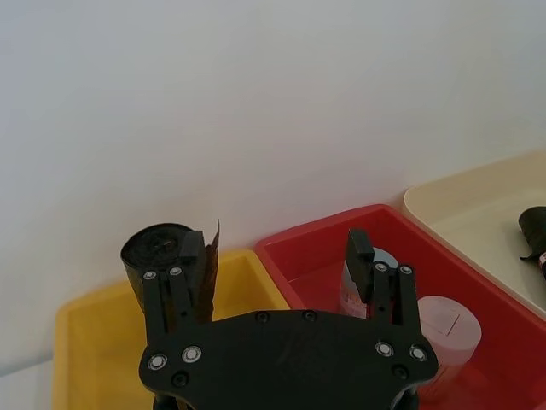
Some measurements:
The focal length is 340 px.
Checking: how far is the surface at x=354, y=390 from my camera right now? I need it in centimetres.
It's 9.7 centimetres away.
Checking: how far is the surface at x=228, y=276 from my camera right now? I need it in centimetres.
It's 36.1 centimetres away.
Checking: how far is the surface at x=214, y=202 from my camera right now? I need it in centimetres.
It's 33.1 centimetres away.
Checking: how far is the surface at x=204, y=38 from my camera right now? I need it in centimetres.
It's 24.7 centimetres away.
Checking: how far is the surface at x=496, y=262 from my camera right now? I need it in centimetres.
It's 46.2 centimetres away.
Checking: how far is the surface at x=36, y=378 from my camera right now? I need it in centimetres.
It's 32.2 centimetres away.
